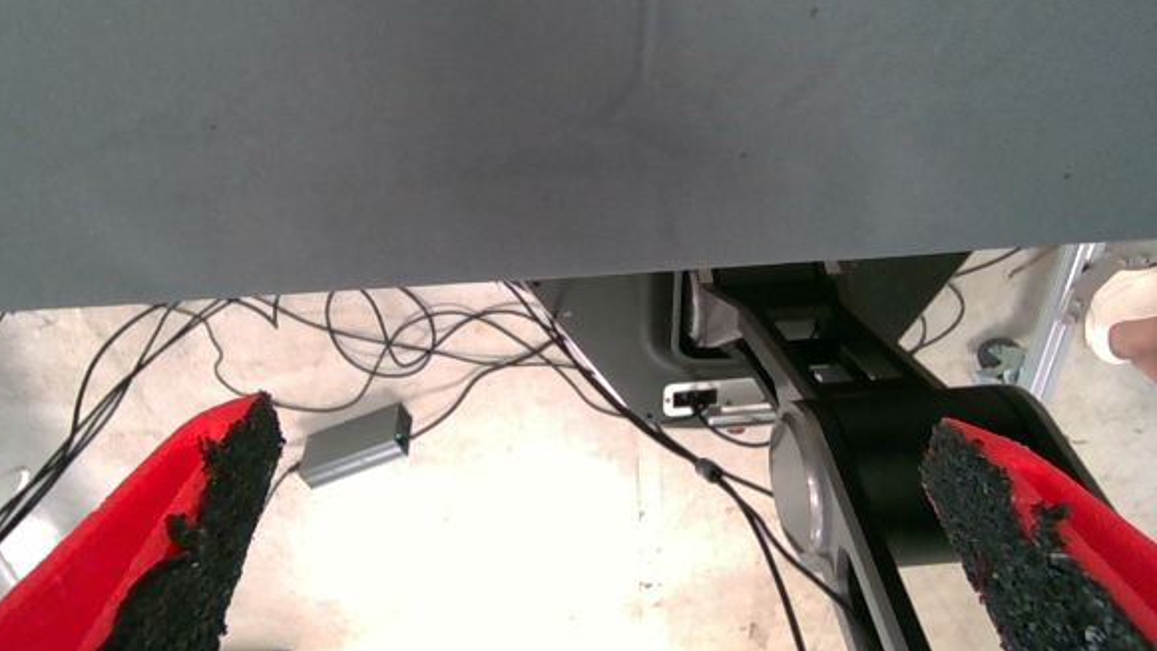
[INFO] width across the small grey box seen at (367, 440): 3.8 inches
